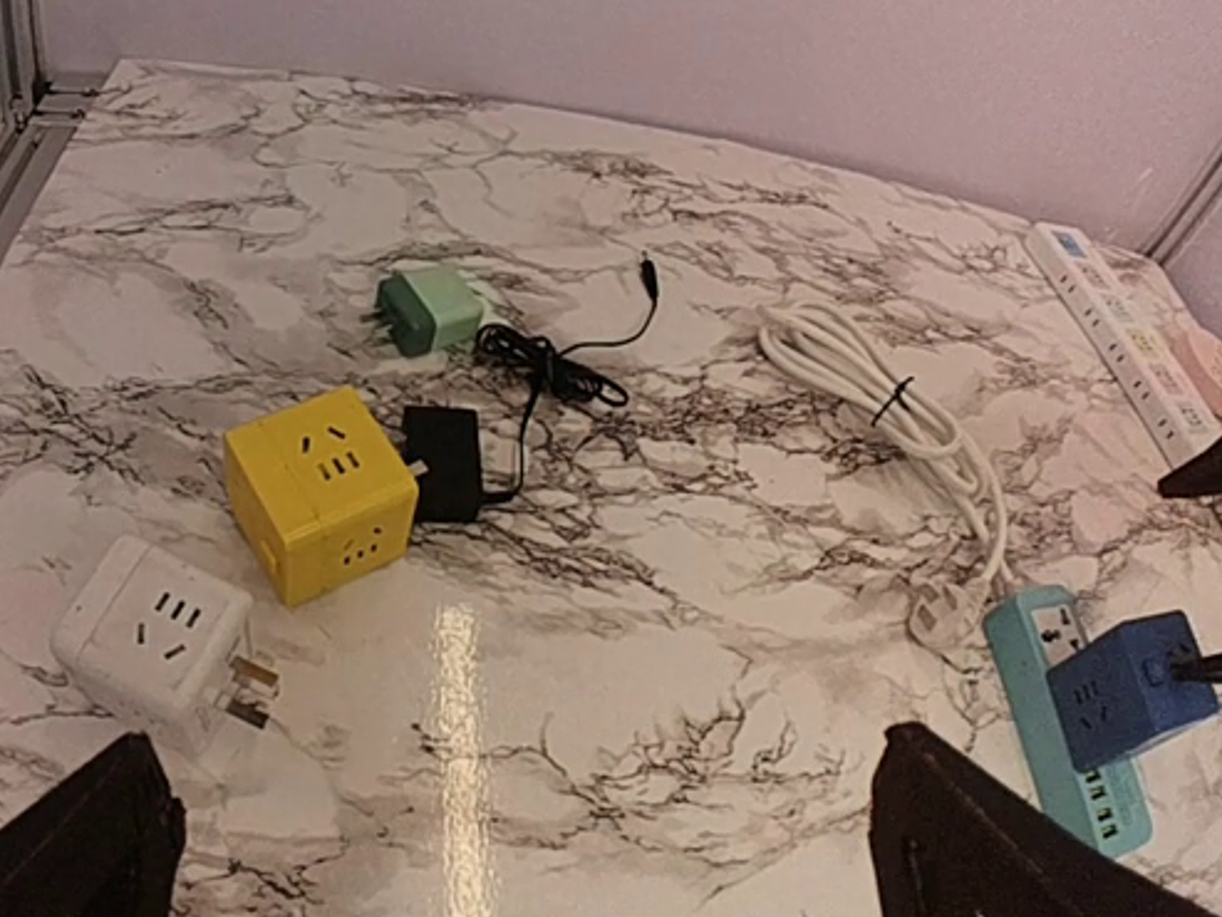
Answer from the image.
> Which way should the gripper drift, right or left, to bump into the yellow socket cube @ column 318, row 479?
Left
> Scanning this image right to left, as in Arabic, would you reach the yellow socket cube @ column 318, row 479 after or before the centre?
After
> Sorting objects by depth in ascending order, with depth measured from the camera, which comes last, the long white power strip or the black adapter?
The long white power strip
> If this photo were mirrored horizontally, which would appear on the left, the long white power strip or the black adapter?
The long white power strip
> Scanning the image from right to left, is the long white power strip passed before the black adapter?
Yes
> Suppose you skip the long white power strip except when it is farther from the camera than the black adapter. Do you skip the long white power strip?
No
